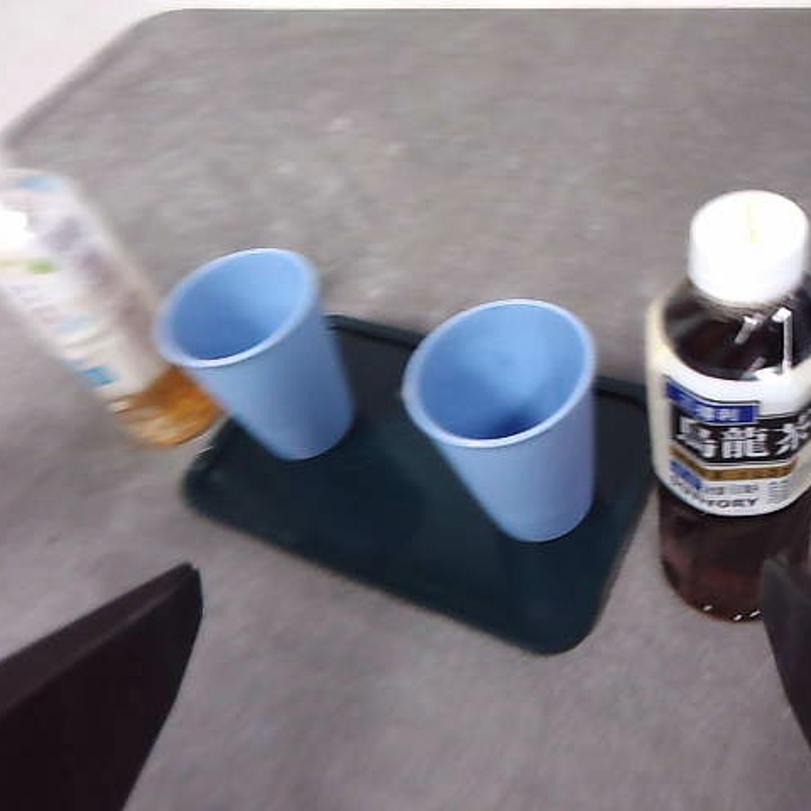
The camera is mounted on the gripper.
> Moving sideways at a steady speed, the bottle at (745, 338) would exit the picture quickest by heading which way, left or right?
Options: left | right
right
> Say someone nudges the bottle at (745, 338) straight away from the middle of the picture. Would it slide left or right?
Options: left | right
right
